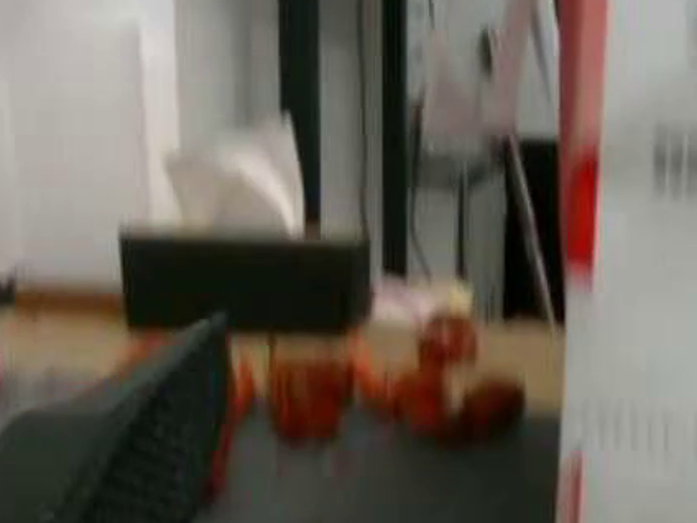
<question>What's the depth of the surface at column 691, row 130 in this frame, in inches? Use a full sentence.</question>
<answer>In camera coordinates, the surface at column 691, row 130 has a depth of 8.7 in.</answer>
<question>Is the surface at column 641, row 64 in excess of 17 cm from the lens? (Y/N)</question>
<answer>Y</answer>
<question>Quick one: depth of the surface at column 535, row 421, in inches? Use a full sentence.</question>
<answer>In this image, the depth of the surface at column 535, row 421 is roughly 22.6 in.</answer>
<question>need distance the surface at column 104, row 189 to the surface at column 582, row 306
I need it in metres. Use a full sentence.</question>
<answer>In the real scene, the surface at column 104, row 189 and the surface at column 582, row 306 are separated by 0.770 m, point to point.</answer>
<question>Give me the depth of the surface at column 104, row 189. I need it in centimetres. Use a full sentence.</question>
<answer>Relative to the camera, the surface at column 104, row 189 sits at a depth of 92.7 cm.</answer>
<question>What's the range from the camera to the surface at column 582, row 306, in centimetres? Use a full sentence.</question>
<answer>The distance between the lens and the surface at column 582, row 306 is 23.6 cm.</answer>
